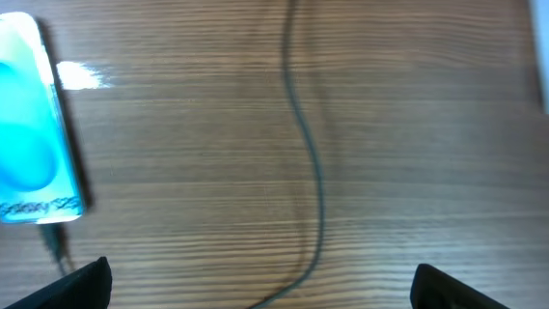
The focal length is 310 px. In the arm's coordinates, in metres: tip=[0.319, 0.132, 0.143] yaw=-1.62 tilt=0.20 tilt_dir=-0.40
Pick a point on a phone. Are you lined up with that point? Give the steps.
Phone: at (8, 105)
Going straight down, the gripper lands at: (248, 160)
Error right in the image ≈ -0.169 m
Error up in the image ≈ 0.043 m
Image right, in the arm's axes = (cos(yaw), sin(yaw)) = (cos(-1.62), sin(-1.62)) = (-0.049, -0.999)
Image up, in the arm's axes = (-sin(yaw), cos(yaw)) = (0.999, -0.049)
Move = error right · image right + error up · image up = -0.169 · (-0.049, -0.999) + 0.043 · (0.999, -0.049) = (0.051, 0.167) m
Target = tip + move = (0.319, 0.132) + (0.051, 0.167) = (0.370, 0.299) m
Distance to move = √(0.051² + 0.167²) = 0.175 m
Lined up (within 0.02 m)? 0.175 ≥ 0.02, so no
